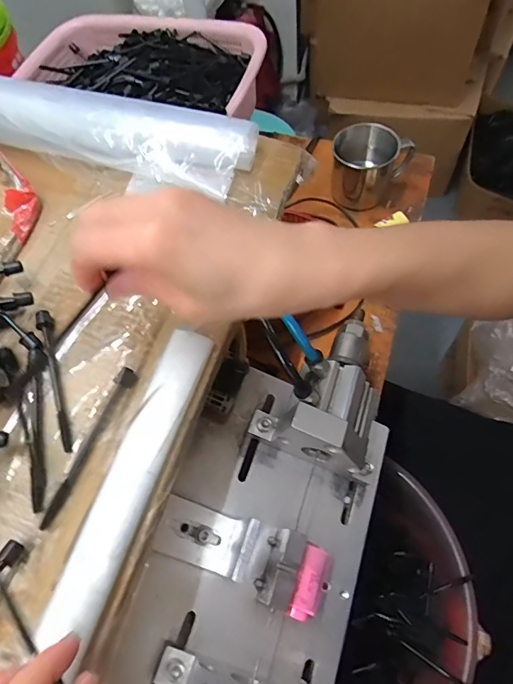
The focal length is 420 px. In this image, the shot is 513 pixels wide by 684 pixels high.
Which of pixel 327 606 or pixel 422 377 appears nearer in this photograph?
pixel 327 606

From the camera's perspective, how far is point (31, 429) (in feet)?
0.85

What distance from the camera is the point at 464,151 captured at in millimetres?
1331

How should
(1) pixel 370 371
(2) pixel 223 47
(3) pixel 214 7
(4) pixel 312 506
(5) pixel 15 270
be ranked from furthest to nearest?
1. (3) pixel 214 7
2. (2) pixel 223 47
3. (1) pixel 370 371
4. (4) pixel 312 506
5. (5) pixel 15 270

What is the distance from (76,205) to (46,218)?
1.00 inches

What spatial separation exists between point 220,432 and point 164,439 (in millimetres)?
103

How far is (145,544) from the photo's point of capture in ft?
0.77

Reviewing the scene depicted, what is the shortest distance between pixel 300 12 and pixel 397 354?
1.40 meters

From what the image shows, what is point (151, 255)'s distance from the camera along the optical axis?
7.34 inches

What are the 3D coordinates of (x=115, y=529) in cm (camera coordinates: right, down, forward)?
(-7.4, 9.9, 22.2)

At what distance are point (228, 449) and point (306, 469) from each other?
0.215ft

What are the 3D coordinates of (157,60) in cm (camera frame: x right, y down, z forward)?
(-11.4, -32.6, 49.1)

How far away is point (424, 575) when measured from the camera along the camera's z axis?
1.689 feet

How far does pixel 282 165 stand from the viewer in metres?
0.36

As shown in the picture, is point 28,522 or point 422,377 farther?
point 422,377

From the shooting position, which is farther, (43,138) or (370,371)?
(370,371)

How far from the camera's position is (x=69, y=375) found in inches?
10.90

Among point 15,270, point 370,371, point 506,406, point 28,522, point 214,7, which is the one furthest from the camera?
point 214,7

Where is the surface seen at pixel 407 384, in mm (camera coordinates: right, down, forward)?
(348, 97, 976)

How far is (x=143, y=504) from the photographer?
232mm

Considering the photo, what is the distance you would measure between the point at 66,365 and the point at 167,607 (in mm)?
179

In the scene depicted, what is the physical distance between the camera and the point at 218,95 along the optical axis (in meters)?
0.48

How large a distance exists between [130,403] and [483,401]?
0.66m
